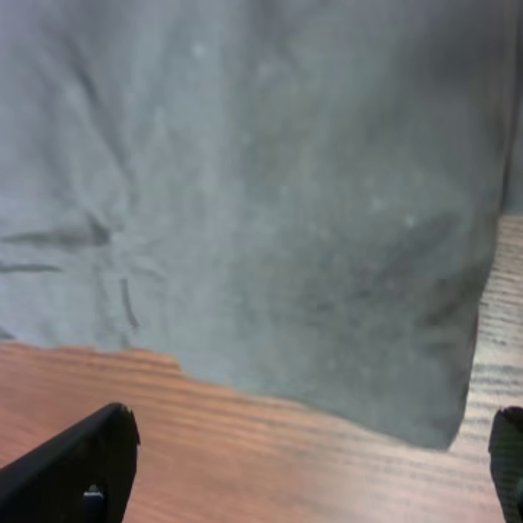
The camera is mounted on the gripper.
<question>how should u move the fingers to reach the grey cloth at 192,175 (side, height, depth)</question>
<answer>left 0.043 m, then up 0.029 m, then forward 0.093 m</answer>
